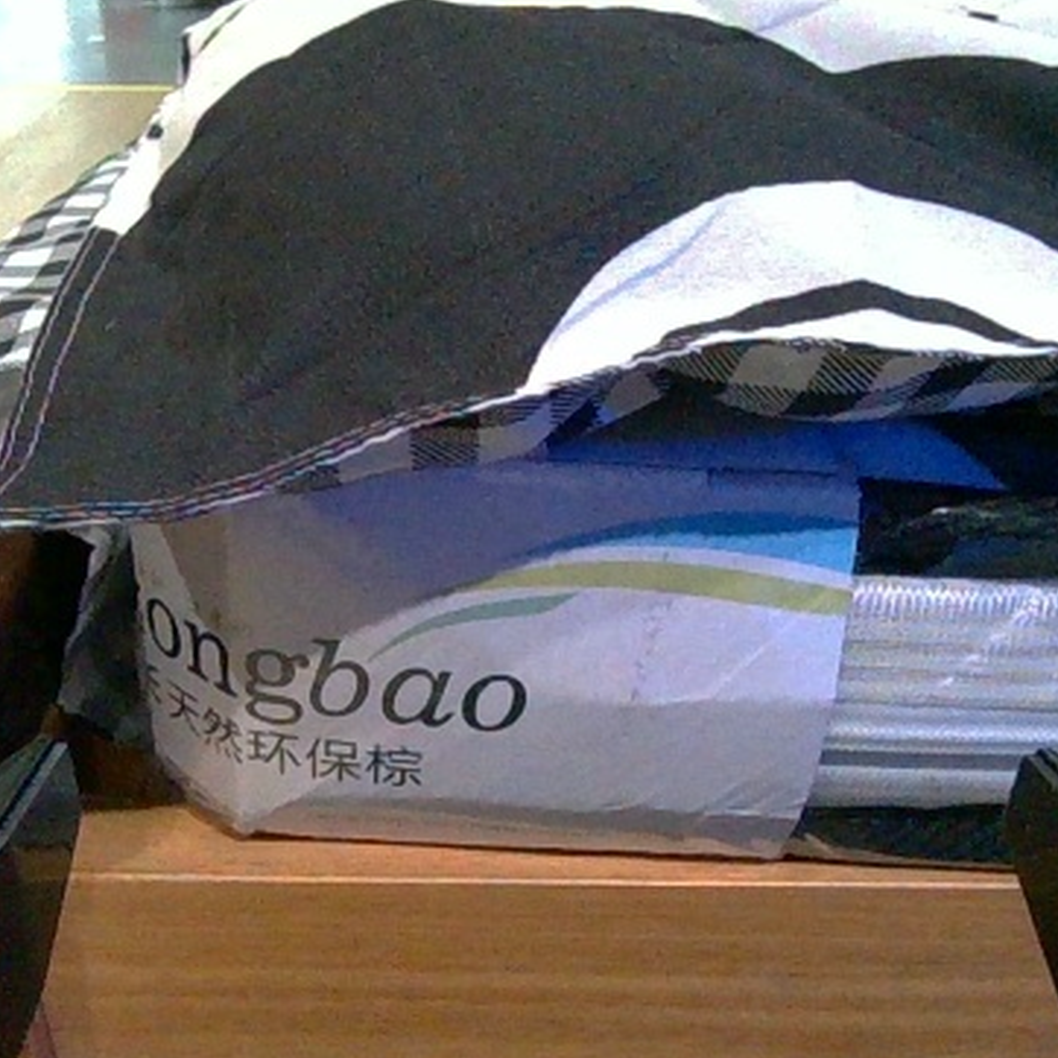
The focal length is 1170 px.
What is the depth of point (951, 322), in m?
0.164
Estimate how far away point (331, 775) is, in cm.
20.4
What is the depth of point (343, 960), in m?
0.221
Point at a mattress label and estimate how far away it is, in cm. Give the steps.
Pixel: (463, 676)
Endpoints: (140, 639), (841, 666)
Apparent size = sqrt((841 - 140)**2 + (666 - 639)**2) = 702 px
Actual size ~ 12.0 cm
Distance = focal length * actual size / apparent size = 1170 * 12.0 / 702 = 20.0 cm
